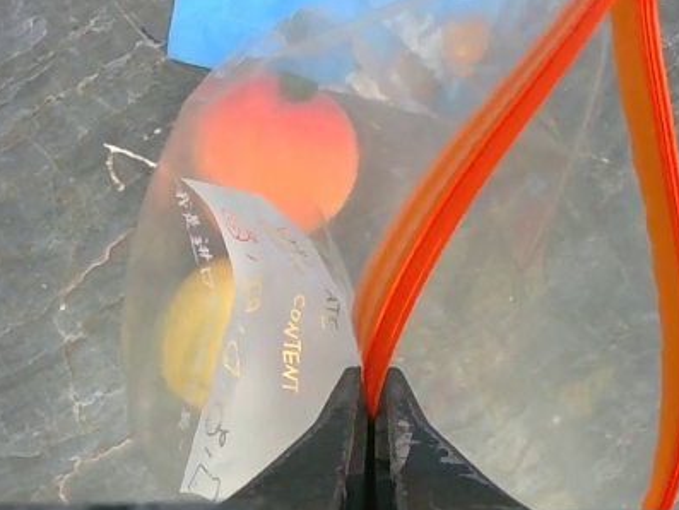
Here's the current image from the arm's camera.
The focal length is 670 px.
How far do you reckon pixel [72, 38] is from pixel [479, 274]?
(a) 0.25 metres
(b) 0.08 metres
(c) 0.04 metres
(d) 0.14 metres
a
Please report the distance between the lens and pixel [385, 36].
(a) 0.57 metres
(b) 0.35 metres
b
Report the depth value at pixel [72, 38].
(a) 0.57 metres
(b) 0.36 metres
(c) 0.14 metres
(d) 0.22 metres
b
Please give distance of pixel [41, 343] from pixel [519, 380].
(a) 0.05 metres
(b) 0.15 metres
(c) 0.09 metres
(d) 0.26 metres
d
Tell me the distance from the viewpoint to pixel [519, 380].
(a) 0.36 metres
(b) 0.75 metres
a
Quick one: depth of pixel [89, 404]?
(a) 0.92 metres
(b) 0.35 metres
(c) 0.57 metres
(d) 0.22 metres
b
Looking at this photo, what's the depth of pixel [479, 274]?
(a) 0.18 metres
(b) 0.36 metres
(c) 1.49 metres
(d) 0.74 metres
b
